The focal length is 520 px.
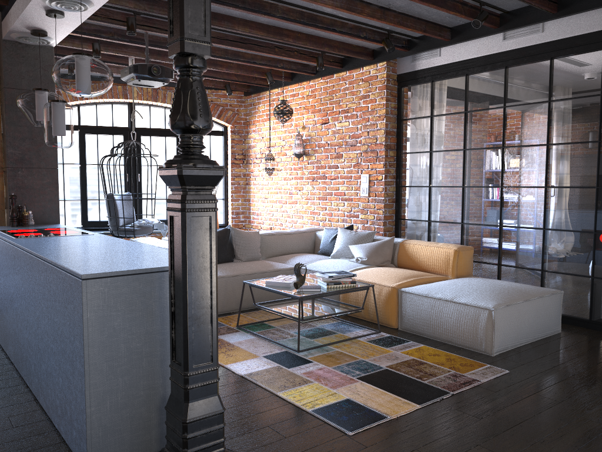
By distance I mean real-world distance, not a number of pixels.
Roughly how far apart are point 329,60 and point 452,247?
8.93ft

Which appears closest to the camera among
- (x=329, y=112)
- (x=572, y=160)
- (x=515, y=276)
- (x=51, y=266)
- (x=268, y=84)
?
(x=51, y=266)

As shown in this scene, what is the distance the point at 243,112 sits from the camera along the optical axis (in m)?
8.11

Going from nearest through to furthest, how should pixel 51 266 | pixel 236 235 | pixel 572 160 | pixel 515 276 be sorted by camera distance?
pixel 51 266 < pixel 572 160 < pixel 515 276 < pixel 236 235

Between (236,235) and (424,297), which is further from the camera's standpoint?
(236,235)

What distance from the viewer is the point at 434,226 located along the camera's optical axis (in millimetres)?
5631

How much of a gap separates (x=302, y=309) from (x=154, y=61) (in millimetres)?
4165

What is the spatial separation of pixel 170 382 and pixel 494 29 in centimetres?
415

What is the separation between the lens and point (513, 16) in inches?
179

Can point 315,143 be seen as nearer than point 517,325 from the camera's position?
No

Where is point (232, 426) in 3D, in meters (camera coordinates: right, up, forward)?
(-0.34, -0.98, 2.60)

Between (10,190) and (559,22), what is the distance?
4.93m

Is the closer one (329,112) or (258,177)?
(329,112)

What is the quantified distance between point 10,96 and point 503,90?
442 cm

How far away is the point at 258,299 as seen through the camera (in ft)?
16.6

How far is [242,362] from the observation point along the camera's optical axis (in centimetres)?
350

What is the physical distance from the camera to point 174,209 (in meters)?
2.00

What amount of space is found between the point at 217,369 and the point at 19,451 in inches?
41.6

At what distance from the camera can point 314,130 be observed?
682 cm

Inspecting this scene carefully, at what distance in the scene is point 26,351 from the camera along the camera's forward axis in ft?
10.0

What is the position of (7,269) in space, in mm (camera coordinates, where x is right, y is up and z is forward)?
(-1931, -262, 3435)

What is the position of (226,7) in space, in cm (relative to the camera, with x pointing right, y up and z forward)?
(-59, 177, 416)

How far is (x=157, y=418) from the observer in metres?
2.30
